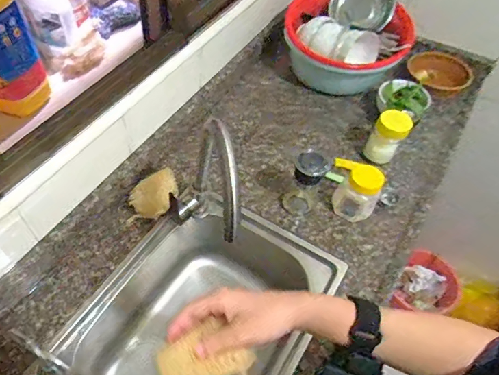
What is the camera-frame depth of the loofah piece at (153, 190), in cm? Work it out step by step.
Edges: (128, 206), (175, 176)
Actual size across the view ~ 10.7 cm
Size in pixels = sqrt((175 - 128)**2 + (206 - 176)**2) = 56 px
Focal length ~ 380 px
Distance = focal length * actual size / size in pixels = 380 * 10.7 / 56 = 72.6 cm
